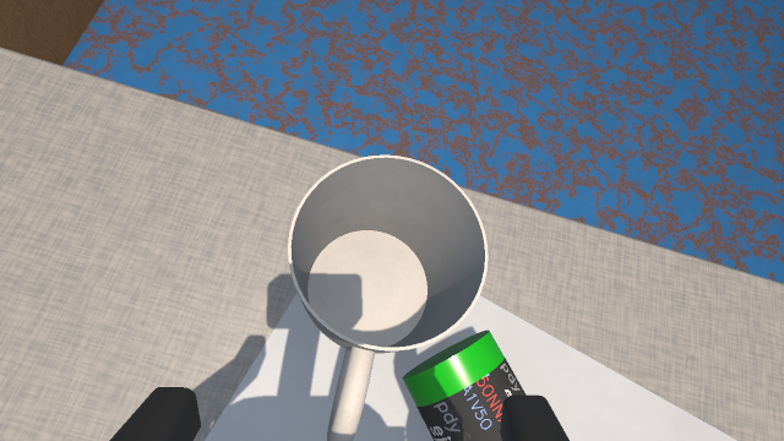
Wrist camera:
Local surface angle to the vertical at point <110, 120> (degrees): 90 deg
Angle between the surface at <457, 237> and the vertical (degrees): 1 deg
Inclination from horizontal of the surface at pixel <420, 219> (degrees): 88 deg
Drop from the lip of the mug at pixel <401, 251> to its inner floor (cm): 9.4 cm
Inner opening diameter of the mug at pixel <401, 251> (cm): 7.6 cm
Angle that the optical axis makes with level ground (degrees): 70 deg
